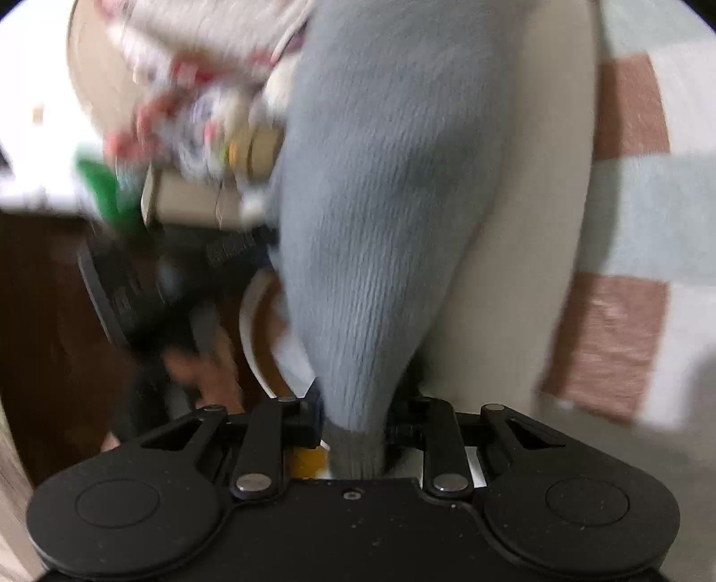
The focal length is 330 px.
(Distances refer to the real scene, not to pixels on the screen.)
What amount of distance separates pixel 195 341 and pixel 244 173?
1.042ft

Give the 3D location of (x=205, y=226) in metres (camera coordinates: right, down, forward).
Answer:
(-0.295, -0.170, 0.613)

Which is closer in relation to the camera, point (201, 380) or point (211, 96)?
point (201, 380)

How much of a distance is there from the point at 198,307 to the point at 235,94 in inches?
16.88

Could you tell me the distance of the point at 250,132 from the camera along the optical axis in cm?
42.0

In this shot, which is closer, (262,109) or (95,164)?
(262,109)

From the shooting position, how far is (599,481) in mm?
49

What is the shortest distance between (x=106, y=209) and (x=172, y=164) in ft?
0.546

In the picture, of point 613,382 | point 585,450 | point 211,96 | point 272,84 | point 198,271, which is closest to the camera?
point 585,450

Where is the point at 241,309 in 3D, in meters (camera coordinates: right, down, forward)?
(-0.154, -0.002, 0.451)

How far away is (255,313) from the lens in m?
0.448

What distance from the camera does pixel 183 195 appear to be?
1.884 ft

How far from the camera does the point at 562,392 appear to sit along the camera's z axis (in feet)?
0.485

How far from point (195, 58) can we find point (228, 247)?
1.684 feet

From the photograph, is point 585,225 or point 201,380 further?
point 201,380

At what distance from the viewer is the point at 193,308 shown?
0.682 feet

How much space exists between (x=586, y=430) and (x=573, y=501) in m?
0.116

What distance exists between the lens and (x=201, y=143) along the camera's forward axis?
0.448 meters

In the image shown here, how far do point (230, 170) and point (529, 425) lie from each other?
0.516 metres

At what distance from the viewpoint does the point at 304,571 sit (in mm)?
38

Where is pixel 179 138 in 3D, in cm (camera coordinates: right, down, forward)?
(-28.6, -28.7, 44.7)

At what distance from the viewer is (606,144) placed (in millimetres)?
126

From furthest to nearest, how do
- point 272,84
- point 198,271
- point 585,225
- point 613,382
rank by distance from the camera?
point 272,84 → point 198,271 → point 585,225 → point 613,382
